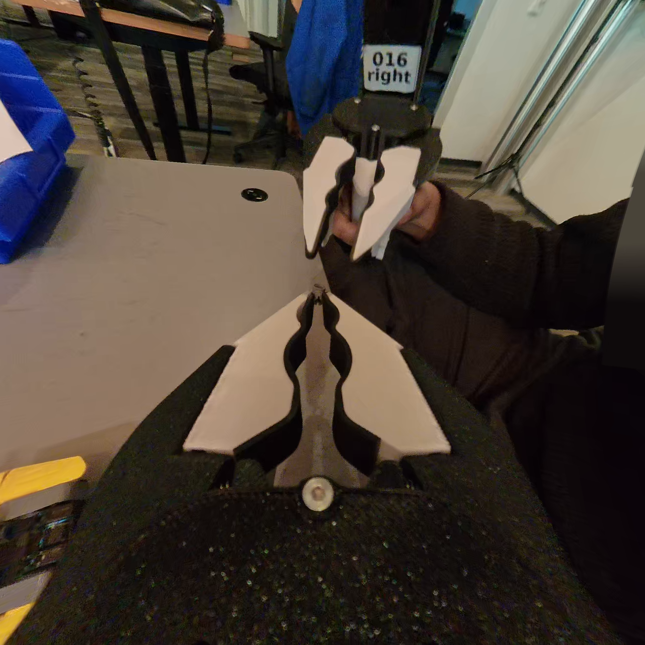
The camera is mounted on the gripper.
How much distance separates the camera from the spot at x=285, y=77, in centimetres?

around 146.4 cm

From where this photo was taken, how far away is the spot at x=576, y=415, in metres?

around 0.265 m

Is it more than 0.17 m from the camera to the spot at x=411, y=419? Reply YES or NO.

NO

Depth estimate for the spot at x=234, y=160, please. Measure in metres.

around 1.911 m

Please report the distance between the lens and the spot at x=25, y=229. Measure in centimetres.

around 24.7 cm

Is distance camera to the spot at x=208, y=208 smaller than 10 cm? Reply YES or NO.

NO

